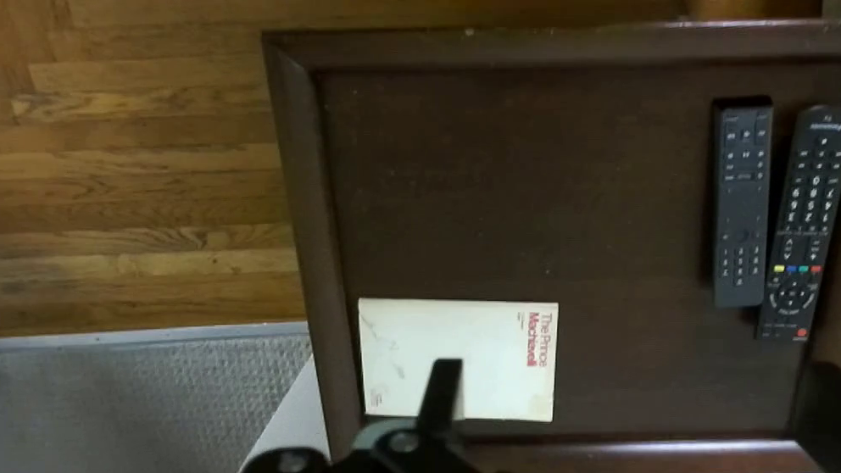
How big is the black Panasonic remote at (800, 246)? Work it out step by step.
True size ≈ 20.4 cm
Edges: (782, 339), (829, 106)
Size in the image = √((829 − 782)² + (339 − 106)²) = 238 px
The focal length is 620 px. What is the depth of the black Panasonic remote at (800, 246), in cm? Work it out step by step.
Depth = focal length × true size / size in the image = 620 × 20.4 / 238 = 53.1 cm
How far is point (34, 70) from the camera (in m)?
1.14
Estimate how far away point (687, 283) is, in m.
0.58
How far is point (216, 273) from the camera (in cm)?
129.8
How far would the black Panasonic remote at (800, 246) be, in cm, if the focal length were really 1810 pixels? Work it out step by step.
Depth = focal length × true size / size in the image = 1810 × 20.4 / 238 = 155.1 cm
